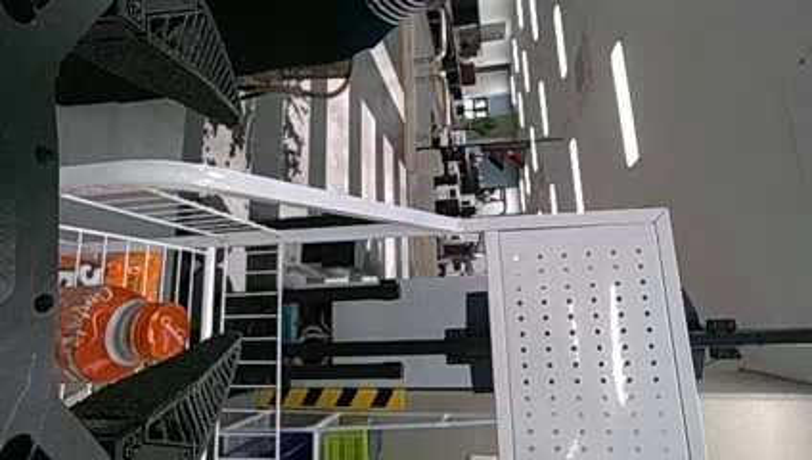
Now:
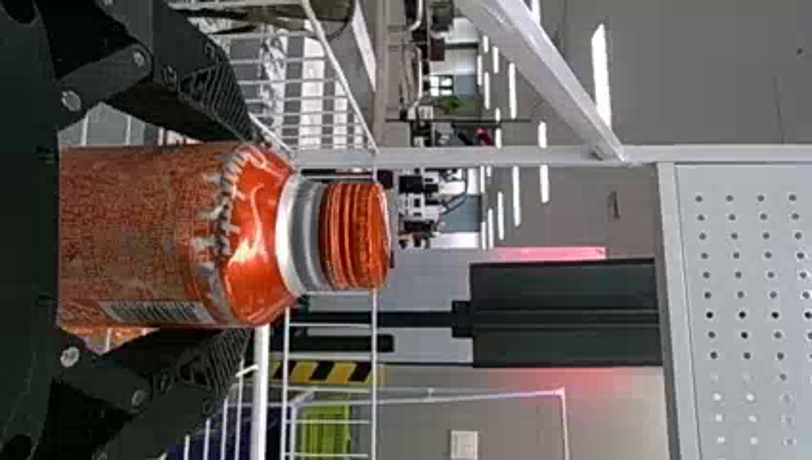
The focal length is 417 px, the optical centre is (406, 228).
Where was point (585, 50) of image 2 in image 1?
[606, 70]
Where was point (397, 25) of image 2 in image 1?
[422, 58]
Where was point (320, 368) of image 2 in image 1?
[345, 395]
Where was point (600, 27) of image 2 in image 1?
[617, 45]
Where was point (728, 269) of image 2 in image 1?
[538, 313]
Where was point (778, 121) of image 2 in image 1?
[794, 130]
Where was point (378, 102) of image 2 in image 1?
[408, 133]
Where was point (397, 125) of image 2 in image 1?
[428, 153]
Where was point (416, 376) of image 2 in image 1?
[434, 401]
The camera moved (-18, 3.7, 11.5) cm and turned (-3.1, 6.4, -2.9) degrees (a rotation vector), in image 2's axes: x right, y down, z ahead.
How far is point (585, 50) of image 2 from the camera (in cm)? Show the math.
In image 1: (606, 70)
Lens distortion: small
With the camera's turn undone = (606, 70) rotated by (3.1, -6.4, 2.9) degrees = (563, 61)
Shift in x = 563 - 585 = -22 px
Pixels from centre = 563 - 406 = 157 px
Depth = (focal length * move right - pixels from centre * move ahead) / shift = (417 * (-18) - 157 * 11.5) / (-22) = (-7506 - 1805.5) / (-22) = -9311.5 / (-22) = 423.2 cm
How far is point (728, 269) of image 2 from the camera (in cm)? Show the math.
In image 1: (538, 313)
Lens distortion: small
With the camera's turn undone = (538, 313) rotated by (3.1, -6.4, 2.9) degrees = (484, 293)
Shift in x = 484 - 728 = -244 px
Pixels from centre = 484 - 406 = 78 px
Depth = (focal length * move right - pixels from centre * move ahead) / shift = (417 * (-18) - 78 * 11.5) / (-244) = (-7506 - 897) / (-244) = -8403 / (-244) = 34.4 cm
